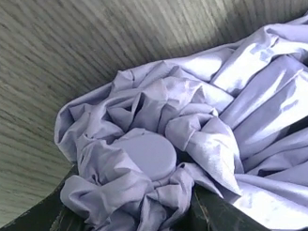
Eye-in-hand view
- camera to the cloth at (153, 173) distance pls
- 0.104 m
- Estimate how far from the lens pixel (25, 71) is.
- 0.106 m
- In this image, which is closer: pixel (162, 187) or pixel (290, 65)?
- Pixel (162, 187)
